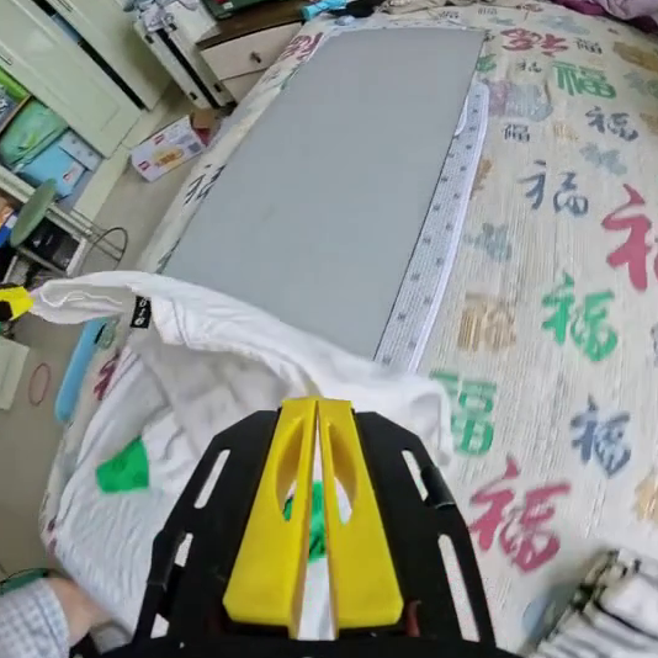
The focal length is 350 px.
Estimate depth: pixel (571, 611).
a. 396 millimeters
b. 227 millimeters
b. 227 millimeters
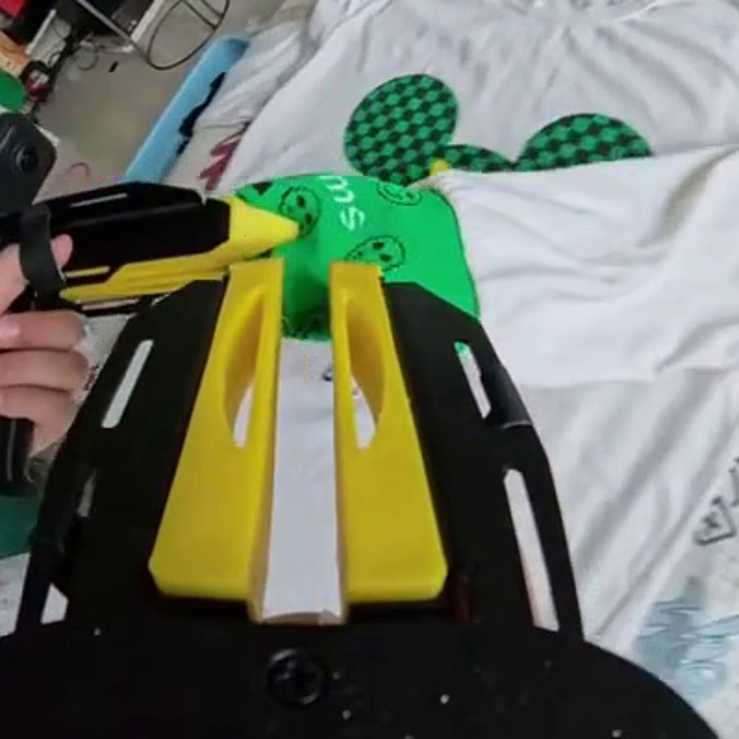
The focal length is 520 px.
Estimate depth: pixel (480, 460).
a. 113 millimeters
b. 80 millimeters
b. 80 millimeters
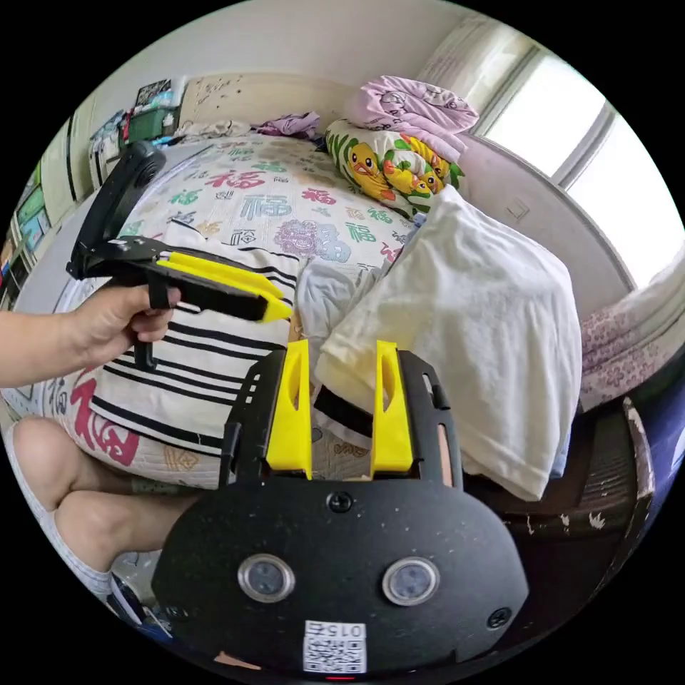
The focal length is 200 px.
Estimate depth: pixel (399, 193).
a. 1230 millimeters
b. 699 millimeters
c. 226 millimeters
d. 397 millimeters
b. 699 millimeters
